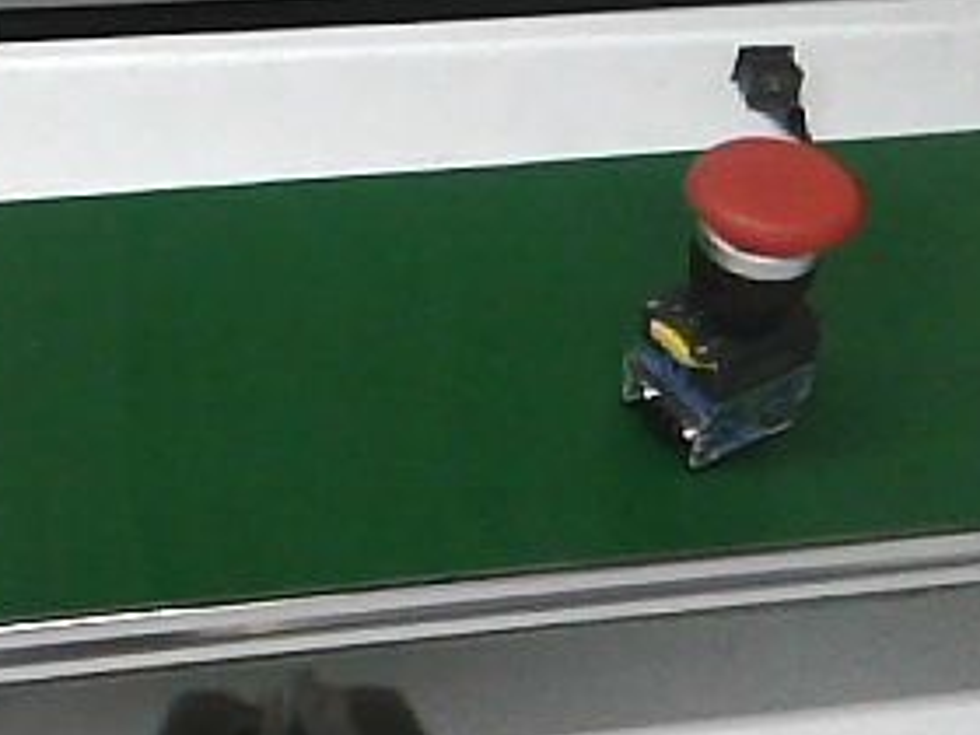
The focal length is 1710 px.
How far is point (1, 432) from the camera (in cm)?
42.3
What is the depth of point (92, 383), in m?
0.44
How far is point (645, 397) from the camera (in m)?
0.42
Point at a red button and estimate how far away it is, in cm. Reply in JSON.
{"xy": [778, 197], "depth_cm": 38.0}
